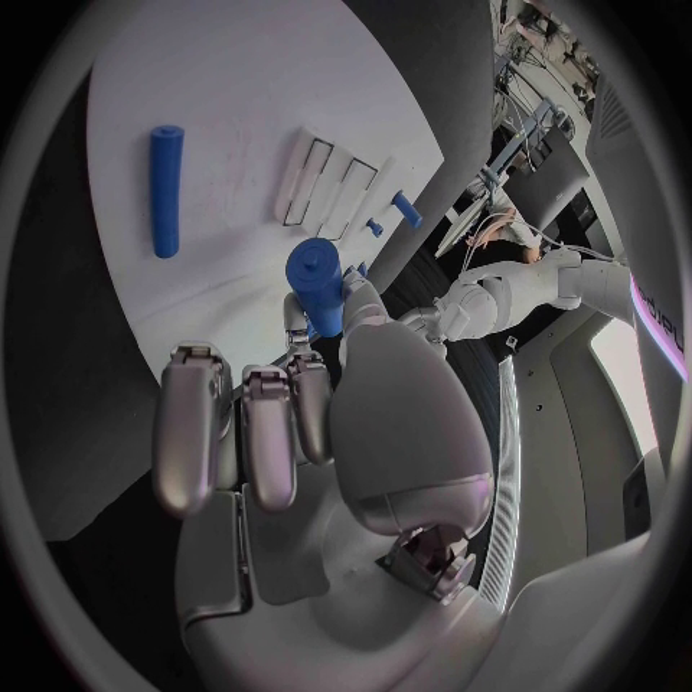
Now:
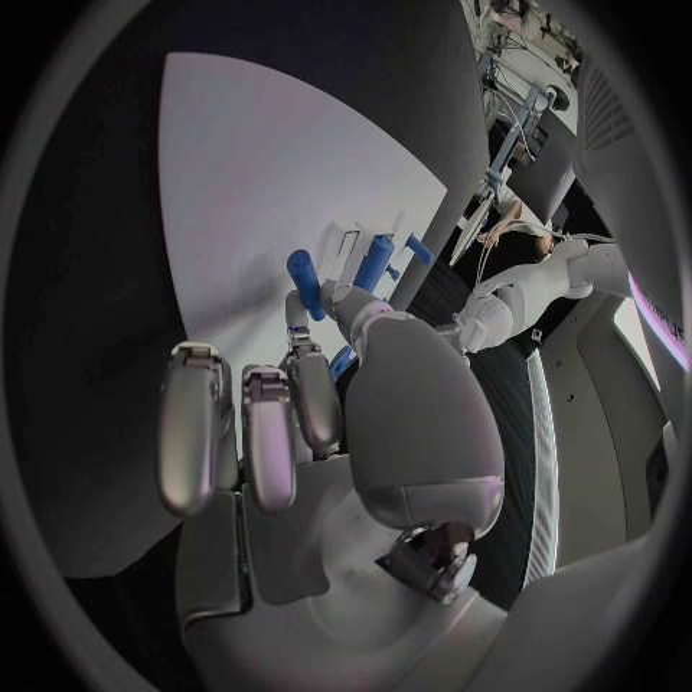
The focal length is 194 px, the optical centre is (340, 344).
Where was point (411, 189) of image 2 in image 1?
[405, 134]
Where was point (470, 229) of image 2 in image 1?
[459, 225]
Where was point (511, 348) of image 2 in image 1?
[485, 349]
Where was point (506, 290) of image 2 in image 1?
[493, 282]
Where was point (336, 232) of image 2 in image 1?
[305, 141]
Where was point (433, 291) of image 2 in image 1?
[414, 278]
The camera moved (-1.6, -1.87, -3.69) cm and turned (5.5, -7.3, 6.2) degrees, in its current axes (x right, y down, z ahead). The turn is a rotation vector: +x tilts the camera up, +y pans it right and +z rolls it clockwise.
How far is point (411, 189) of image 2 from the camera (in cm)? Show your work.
Match in image 1: (405, 134)
Lens distortion: too large to triangulate
Estimated depth ~ 19.2 cm
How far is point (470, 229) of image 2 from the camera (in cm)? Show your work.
Match in image 1: (459, 225)
Lens distortion: too large to triangulate
Estimated depth ~ 124.0 cm
